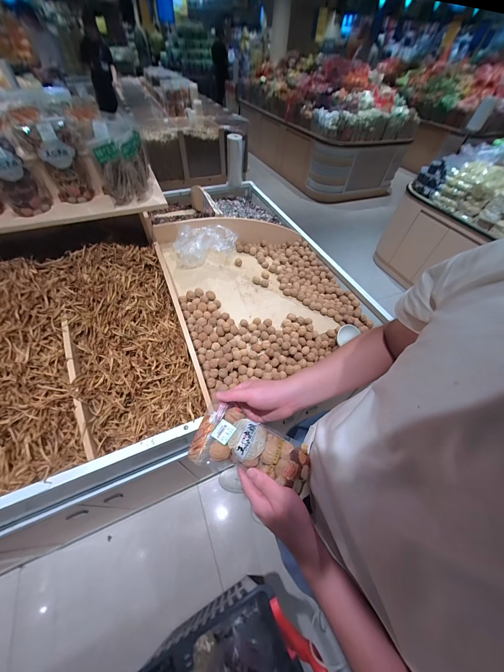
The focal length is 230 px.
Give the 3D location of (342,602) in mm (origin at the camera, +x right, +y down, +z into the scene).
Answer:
(112, 331, 291)

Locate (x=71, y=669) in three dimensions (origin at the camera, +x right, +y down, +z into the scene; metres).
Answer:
(-0.674, 1.243, 0.872)

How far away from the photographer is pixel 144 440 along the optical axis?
0.60 metres

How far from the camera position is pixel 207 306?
2.675ft

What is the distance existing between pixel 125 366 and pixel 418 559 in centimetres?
65.8

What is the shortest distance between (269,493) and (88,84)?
3.309 ft

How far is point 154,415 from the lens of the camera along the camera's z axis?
646 mm

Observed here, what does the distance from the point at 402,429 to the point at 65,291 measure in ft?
2.75

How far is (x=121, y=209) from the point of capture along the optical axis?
0.66 m

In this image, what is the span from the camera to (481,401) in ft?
0.66

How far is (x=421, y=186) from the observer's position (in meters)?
2.02

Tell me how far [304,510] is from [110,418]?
0.51 m

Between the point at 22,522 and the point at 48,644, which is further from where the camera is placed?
the point at 48,644

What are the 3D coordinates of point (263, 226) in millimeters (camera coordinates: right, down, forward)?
(52, -499, 1068)

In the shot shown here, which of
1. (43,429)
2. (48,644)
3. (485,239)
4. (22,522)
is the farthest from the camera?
(485,239)

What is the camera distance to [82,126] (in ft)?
1.92

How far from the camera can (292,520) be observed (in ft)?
1.10

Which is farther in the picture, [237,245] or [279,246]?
[279,246]

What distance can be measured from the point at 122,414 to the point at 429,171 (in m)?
2.79

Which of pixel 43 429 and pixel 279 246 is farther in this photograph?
pixel 279 246

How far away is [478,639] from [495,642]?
12mm

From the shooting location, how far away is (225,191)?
4.968 feet

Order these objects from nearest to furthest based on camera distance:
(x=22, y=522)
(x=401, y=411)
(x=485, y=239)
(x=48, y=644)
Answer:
1. (x=401, y=411)
2. (x=22, y=522)
3. (x=48, y=644)
4. (x=485, y=239)
